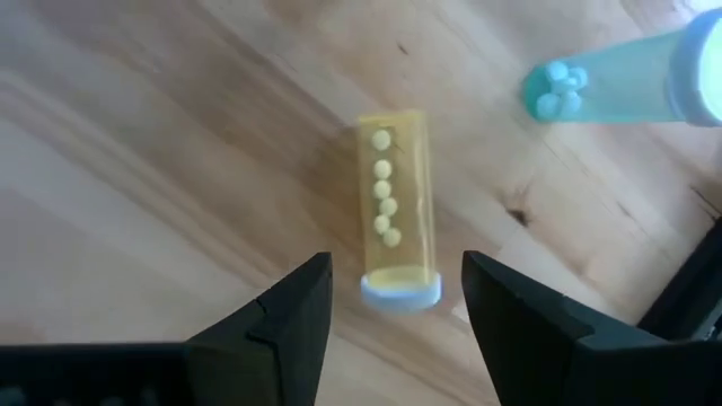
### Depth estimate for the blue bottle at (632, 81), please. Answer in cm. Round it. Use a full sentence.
The blue bottle at (632, 81) appears at a camera distance of 10 cm.

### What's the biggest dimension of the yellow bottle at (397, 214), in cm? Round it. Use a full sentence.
The physical length of the yellow bottle at (397, 214) comes to roughly 7 cm.

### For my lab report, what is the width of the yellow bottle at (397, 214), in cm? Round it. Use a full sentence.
From the image, the width of the yellow bottle at (397, 214) is estimated at 3 cm.

